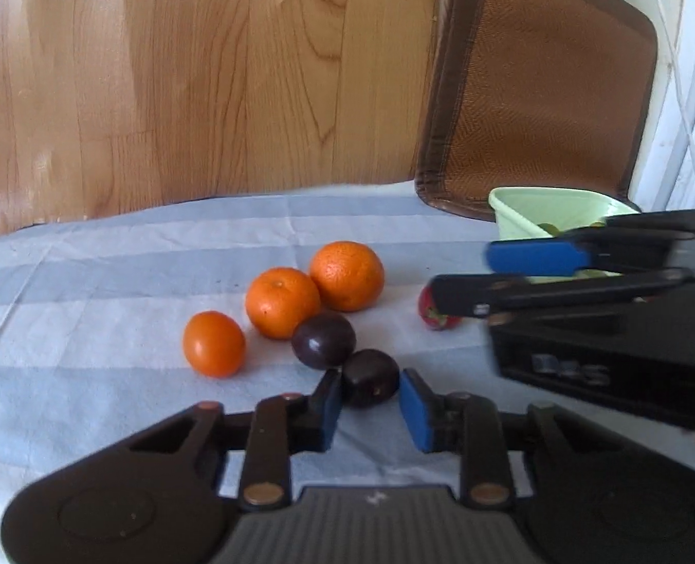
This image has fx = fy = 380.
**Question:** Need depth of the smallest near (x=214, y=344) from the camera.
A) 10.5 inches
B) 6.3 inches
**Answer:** B)

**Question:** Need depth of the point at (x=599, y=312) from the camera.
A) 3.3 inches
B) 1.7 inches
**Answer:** A)

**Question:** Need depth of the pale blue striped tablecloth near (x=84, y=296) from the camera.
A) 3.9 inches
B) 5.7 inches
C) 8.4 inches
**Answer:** C)

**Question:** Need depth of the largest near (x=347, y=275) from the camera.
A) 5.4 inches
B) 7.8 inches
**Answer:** B)

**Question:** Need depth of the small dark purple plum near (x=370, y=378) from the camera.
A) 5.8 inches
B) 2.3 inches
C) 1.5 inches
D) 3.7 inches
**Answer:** A)

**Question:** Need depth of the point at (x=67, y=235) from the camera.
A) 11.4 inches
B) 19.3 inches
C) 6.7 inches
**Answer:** A)

